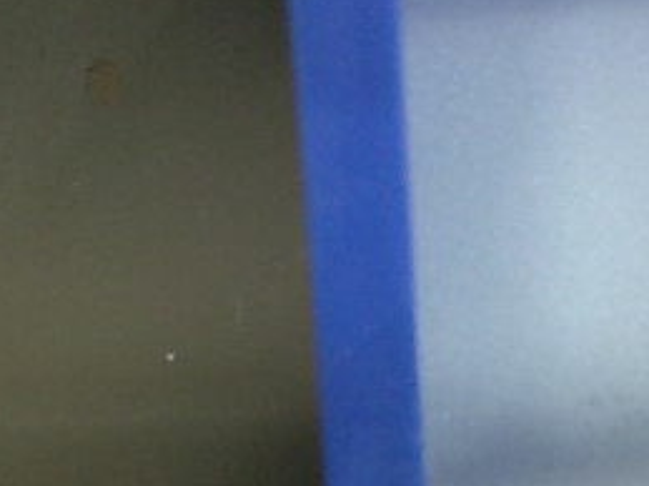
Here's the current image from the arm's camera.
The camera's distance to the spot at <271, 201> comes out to 262 millimetres.
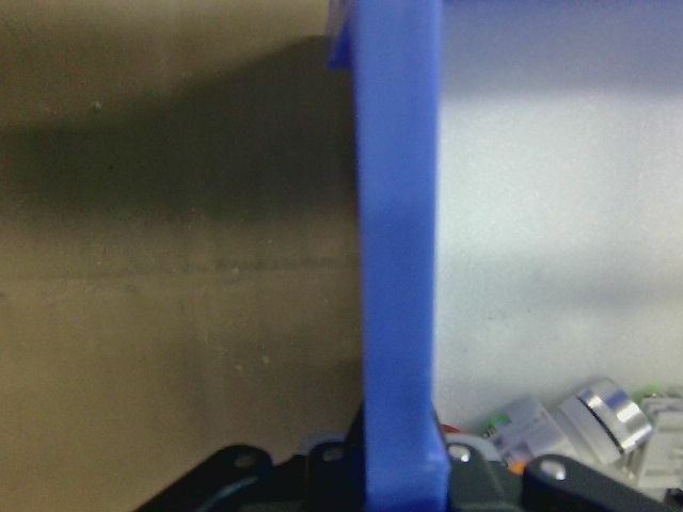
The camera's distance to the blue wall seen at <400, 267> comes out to 81 millimetres.
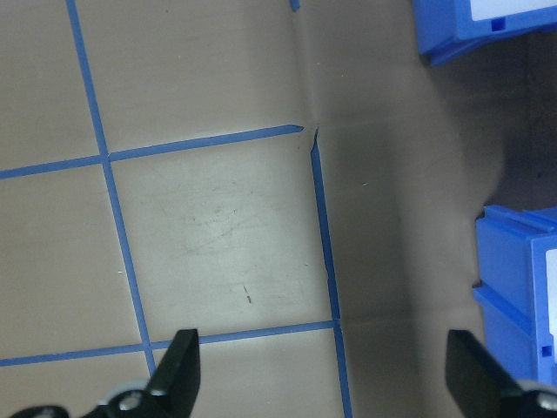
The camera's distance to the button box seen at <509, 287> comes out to 396 millimetres.
